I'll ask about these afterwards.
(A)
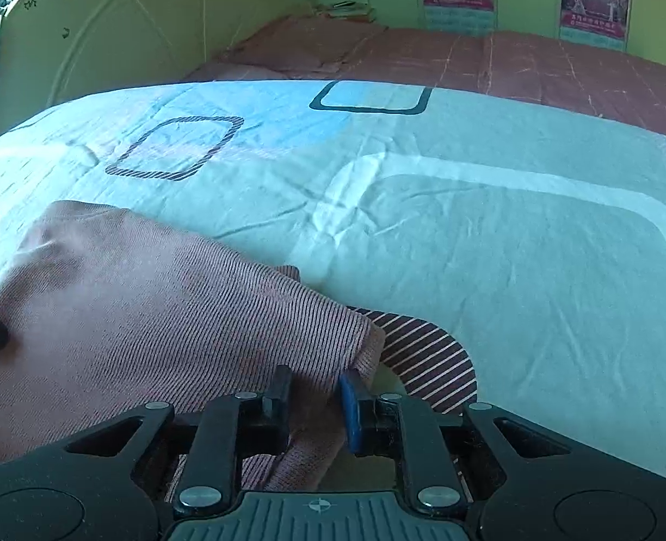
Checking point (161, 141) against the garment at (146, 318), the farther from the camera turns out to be point (161, 141).
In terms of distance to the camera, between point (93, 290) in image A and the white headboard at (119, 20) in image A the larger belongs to the white headboard at (119, 20) in image A.
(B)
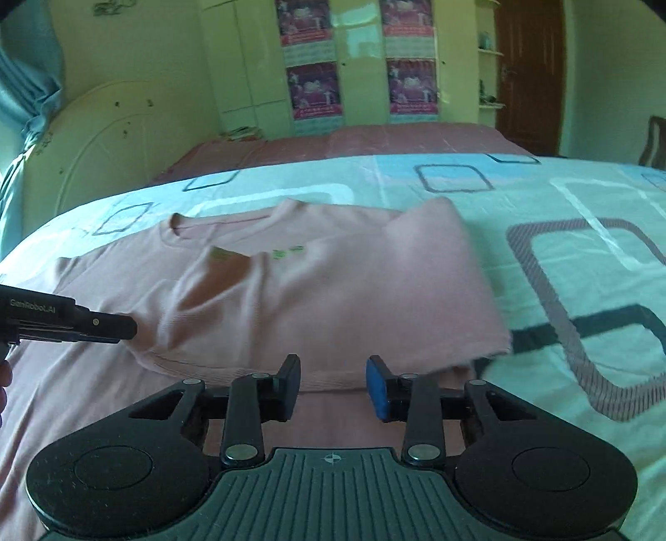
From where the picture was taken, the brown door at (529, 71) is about 196.1 cm away.
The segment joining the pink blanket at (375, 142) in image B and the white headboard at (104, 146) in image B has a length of 128.2 cm.
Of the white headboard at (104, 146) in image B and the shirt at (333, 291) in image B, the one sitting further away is the white headboard.
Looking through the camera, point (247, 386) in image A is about 13.6 cm away.
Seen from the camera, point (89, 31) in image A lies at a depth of 77.7 cm.
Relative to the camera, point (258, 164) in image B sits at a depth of 147.9 cm.
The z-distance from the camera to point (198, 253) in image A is 17.6 cm.
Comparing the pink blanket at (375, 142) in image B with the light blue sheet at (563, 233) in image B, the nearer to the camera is the light blue sheet.
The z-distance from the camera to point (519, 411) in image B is 6.9 cm.
